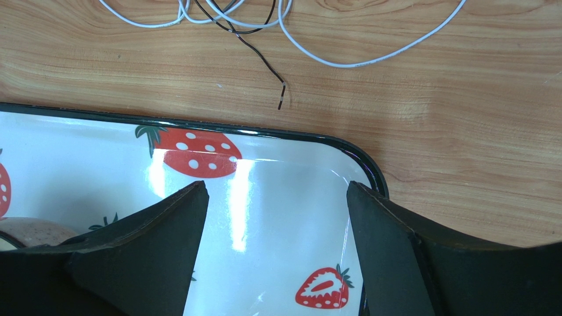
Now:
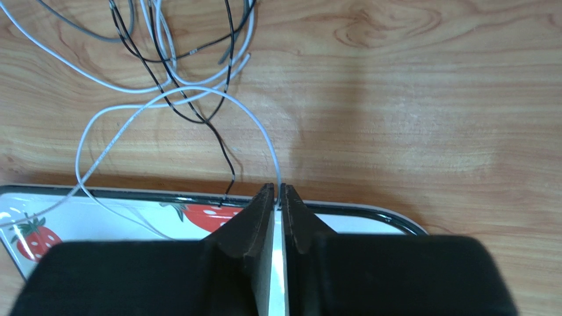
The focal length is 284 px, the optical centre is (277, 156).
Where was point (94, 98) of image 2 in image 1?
[105, 31]
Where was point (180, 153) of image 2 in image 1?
[169, 87]
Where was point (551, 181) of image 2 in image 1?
[471, 131]
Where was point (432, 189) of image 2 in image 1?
[382, 134]
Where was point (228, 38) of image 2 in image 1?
out of view
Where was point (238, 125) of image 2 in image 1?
[227, 65]
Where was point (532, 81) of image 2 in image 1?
[451, 47]
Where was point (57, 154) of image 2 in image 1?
[47, 81]
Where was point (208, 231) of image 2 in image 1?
[174, 171]
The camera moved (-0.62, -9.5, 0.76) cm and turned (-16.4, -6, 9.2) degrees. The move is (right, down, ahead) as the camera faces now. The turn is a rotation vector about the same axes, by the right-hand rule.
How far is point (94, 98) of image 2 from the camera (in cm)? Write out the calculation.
In image 1: (105, 31)
Lens distortion: small
Corrected for the turn = (105, 31) rotated by (16.4, 6, -9.2) degrees = (93, -37)
Parallax in y = -37 - 98 = -135 px
Pixels from centre = -37 - 156 = -193 px
Depth = (focal length * move down - pixels from centre * move ahead) / parallax = (284 * (-9.5) - (-193) * 0.76) / (-135) = (-2698 - (-146.68)) / (-135) = -2551.32 / (-135) = 18.9 cm
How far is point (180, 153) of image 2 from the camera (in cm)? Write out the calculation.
In image 1: (169, 87)
Lens distortion: small
Corrected for the turn = (169, 87) rotated by (16.4, 6, -9.2) degrees = (175, 15)
Parallax in y = 15 - 153 = -138 px
Pixels from centre = 15 - 156 = -141 px
Depth = (focal length * move down - pixels from centre * move ahead) / parallax = (284 * (-9.5) - (-141) * 0.76) / (-138) = (-2698 - (-107.16)) / (-138) = -2590.84 / (-138) = 18.8 cm
